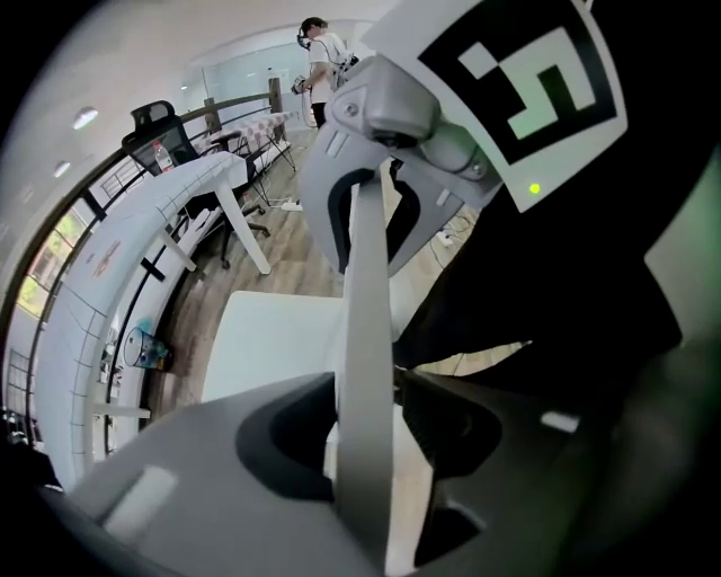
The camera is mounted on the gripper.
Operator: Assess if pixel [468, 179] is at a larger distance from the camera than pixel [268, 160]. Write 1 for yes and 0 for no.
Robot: 0
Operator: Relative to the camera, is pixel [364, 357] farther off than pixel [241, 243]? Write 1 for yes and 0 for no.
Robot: 0
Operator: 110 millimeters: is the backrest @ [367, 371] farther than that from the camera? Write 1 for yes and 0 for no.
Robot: 0
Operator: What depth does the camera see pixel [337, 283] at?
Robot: 1030 millimeters
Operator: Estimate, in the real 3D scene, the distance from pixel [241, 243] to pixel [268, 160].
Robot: 1573 millimeters
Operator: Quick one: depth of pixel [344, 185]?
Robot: 87 millimeters
